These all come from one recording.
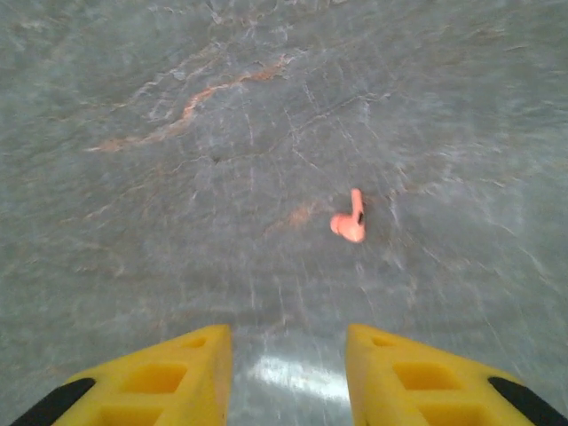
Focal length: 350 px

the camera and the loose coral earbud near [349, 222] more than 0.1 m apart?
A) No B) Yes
B
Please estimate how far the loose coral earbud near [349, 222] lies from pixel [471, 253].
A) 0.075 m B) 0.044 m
A
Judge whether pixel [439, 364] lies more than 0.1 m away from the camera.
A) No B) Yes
A
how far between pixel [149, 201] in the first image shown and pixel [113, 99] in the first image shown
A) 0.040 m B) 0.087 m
B
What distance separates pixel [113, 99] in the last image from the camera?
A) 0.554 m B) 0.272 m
B
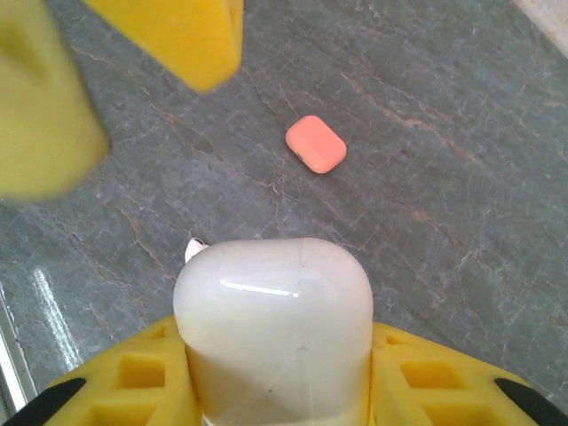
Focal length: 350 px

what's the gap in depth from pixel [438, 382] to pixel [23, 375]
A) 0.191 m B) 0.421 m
A
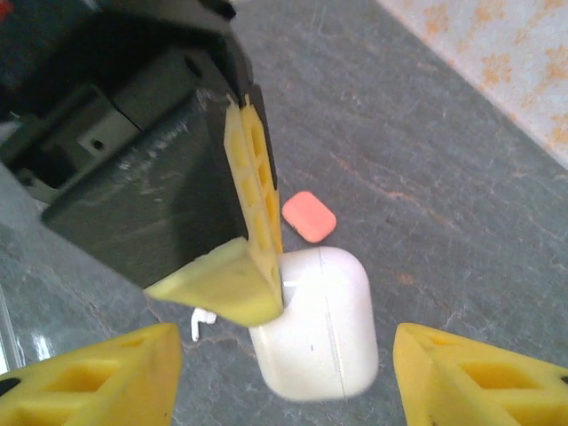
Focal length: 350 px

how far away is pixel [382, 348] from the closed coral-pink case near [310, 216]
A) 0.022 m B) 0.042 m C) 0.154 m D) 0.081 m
C
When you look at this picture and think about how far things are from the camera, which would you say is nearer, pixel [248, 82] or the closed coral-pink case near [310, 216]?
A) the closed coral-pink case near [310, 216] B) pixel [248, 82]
B
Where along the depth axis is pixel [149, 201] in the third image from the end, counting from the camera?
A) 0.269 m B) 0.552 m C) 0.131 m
A
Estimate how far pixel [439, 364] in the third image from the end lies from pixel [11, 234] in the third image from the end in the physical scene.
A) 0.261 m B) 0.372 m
B
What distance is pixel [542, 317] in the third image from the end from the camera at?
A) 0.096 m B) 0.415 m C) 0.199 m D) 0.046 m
C
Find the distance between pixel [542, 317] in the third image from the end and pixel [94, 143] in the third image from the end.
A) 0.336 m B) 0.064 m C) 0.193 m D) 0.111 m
A
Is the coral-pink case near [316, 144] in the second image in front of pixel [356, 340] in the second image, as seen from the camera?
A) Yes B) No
B
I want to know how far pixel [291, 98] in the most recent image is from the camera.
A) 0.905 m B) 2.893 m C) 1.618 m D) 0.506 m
D
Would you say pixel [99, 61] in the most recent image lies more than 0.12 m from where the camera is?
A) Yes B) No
B
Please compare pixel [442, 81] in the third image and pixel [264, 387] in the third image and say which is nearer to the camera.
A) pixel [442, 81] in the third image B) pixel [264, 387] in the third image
B
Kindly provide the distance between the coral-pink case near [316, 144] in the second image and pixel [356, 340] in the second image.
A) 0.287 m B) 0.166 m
A
